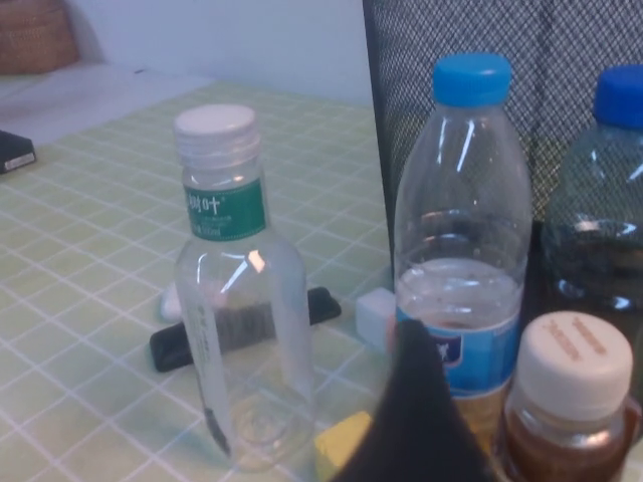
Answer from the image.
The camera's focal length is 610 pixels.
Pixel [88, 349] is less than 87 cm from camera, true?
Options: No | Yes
Yes
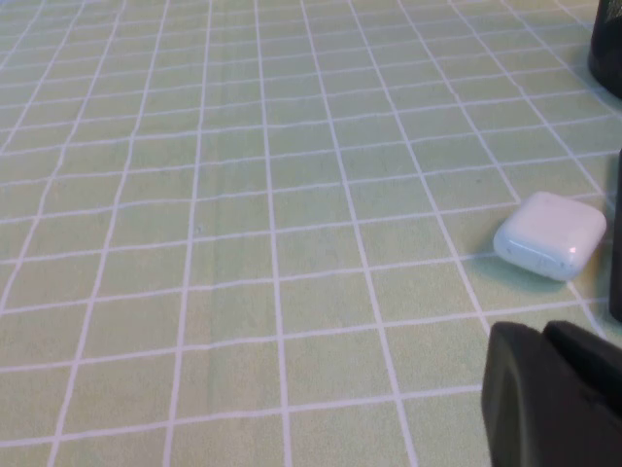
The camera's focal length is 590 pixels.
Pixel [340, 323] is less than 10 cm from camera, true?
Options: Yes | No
No
